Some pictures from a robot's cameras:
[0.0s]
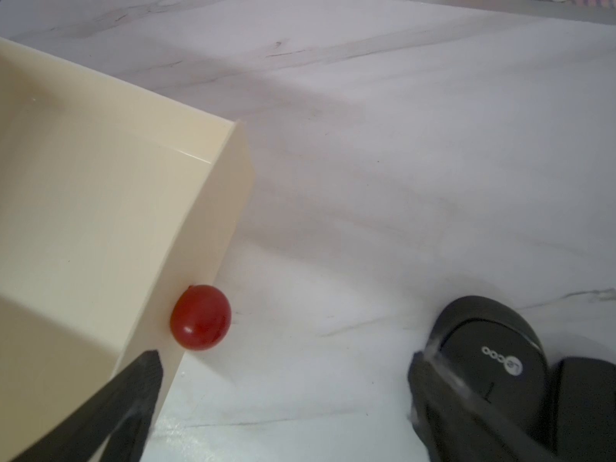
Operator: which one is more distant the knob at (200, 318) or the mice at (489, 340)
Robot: mice
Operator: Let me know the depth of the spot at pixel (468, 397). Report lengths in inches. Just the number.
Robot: 3.0
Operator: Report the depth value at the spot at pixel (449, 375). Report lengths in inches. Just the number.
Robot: 6.7
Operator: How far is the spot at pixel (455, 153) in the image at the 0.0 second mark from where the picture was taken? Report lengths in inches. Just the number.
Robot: 9.0
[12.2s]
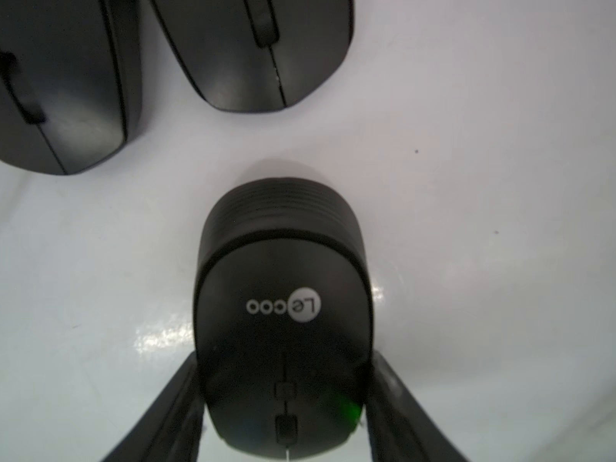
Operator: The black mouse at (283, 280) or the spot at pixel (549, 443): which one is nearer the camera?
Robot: black mouse at (283, 280)
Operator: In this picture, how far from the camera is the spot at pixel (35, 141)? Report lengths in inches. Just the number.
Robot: 2.9
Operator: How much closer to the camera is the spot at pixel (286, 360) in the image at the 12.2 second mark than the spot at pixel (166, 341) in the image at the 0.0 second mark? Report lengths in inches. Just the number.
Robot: 2.3
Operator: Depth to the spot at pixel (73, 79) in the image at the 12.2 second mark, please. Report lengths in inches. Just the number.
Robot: 2.7
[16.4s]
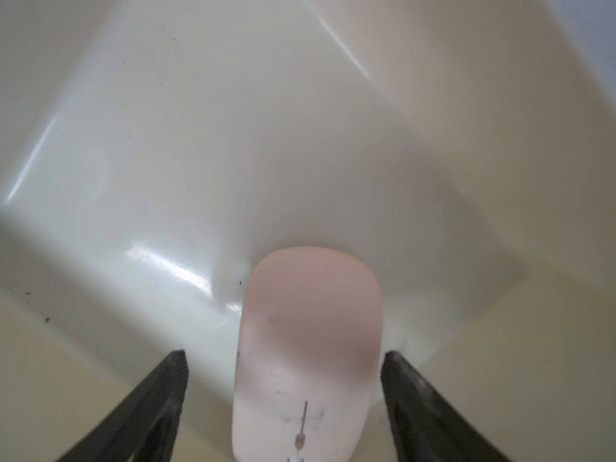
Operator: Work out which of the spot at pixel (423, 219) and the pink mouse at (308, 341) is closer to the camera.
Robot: pink mouse at (308, 341)
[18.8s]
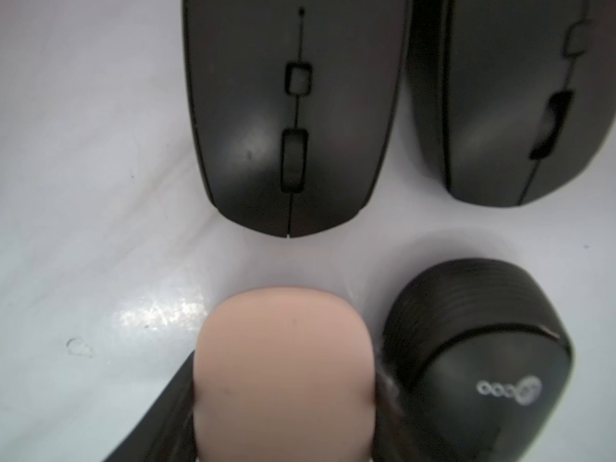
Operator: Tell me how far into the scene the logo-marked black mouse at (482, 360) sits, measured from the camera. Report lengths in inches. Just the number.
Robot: 3.4
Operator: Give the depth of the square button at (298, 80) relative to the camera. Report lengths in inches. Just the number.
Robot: 2.5
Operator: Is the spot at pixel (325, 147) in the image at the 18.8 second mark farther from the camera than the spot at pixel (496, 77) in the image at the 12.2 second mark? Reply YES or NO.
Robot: NO
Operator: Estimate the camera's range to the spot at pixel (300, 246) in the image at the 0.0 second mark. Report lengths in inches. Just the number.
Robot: 8.8
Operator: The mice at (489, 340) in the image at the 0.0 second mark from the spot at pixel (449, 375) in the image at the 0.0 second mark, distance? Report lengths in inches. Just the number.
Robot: 1.2
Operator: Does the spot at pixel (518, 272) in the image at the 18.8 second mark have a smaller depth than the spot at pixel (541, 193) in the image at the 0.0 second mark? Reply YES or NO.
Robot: YES
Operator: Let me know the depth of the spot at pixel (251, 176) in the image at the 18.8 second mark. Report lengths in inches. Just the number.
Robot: 2.9
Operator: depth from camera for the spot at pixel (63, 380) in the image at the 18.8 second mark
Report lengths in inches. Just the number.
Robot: 3.9
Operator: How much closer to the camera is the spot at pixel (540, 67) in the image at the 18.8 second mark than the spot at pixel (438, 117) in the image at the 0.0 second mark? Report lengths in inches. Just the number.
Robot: 6.5
